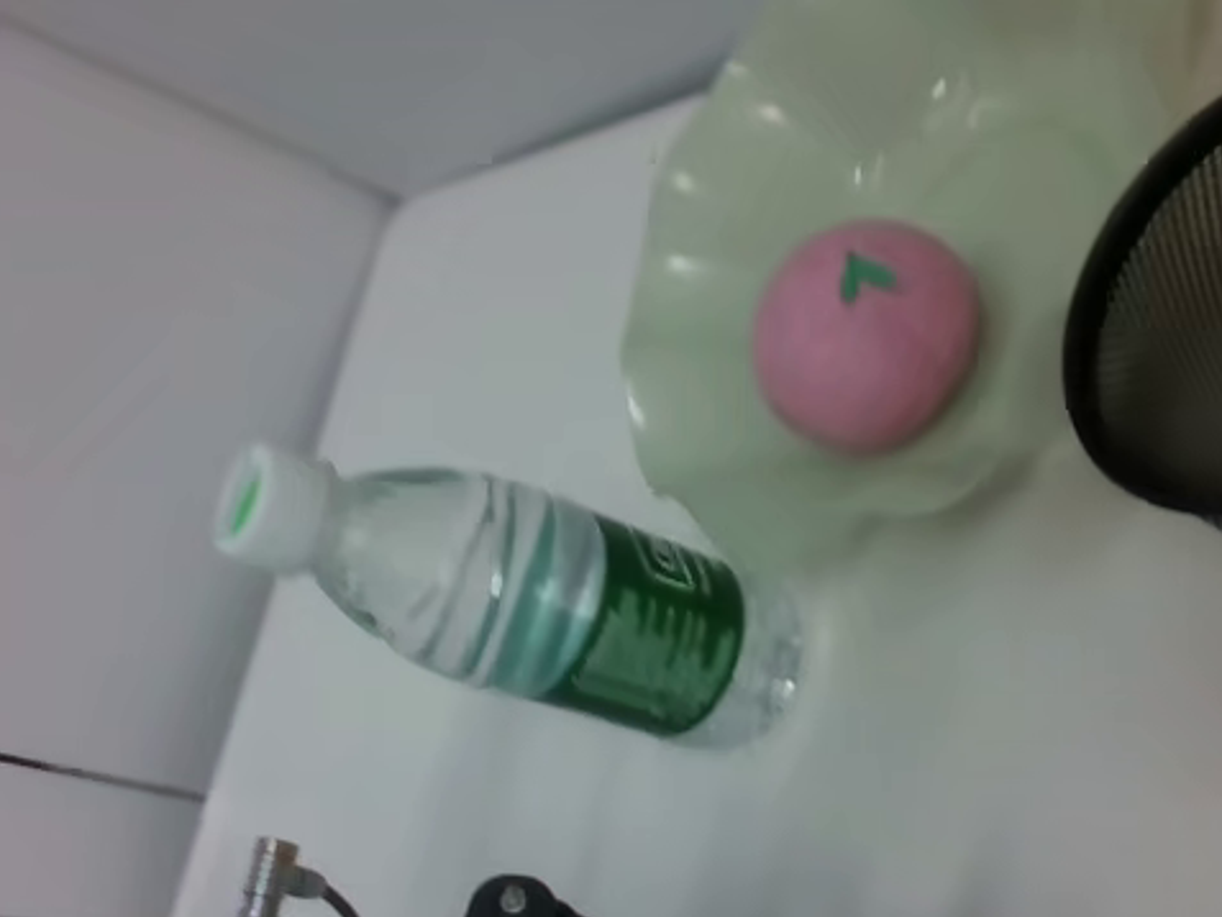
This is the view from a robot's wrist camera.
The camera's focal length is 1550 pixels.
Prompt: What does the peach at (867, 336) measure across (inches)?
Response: 2.4

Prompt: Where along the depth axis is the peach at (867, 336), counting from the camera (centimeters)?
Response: 42.7

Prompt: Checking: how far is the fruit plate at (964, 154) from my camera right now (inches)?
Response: 19.1

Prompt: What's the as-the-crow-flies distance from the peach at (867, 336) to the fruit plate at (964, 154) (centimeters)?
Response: 9.6

